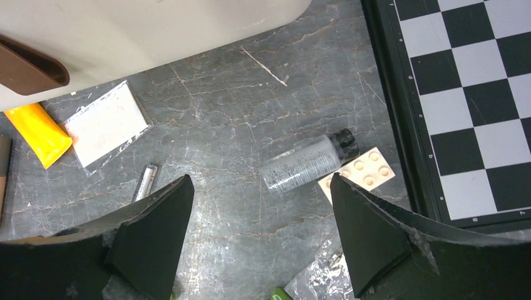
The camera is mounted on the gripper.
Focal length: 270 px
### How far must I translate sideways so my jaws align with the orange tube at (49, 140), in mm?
Should be 242 mm left.

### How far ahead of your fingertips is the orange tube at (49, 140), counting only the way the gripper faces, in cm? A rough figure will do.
12 cm forward.

